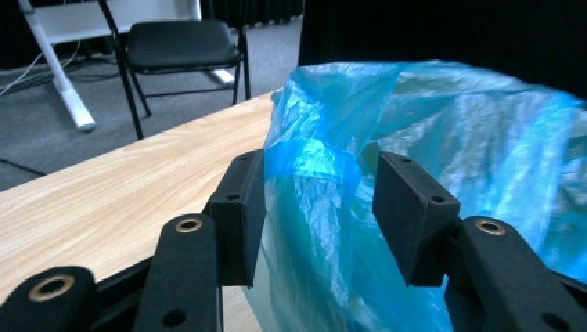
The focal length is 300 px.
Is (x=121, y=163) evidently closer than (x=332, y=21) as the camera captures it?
Yes

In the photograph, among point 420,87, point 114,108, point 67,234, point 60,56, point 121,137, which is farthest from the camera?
point 60,56

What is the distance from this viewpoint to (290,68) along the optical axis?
1.921 meters

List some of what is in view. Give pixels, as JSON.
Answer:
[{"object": "blue bag", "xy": [312, 166]}]

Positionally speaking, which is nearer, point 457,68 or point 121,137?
point 457,68

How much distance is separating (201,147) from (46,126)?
1.337 metres

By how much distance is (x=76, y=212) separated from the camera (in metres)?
0.331

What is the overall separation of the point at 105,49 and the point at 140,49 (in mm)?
1017

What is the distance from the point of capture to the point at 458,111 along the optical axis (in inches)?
7.15

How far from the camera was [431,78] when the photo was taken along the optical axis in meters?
0.198

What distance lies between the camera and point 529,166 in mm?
168

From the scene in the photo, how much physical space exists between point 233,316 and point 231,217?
23.4 centimetres

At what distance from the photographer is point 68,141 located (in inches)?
50.13

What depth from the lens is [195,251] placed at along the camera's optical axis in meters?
0.061

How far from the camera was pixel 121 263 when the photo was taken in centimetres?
29.4

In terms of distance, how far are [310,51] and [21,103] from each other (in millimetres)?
1419

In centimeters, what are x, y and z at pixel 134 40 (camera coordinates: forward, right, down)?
(105.0, -55.8, -44.2)

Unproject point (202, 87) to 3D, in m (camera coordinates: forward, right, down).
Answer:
(1.619, -0.489, -0.424)
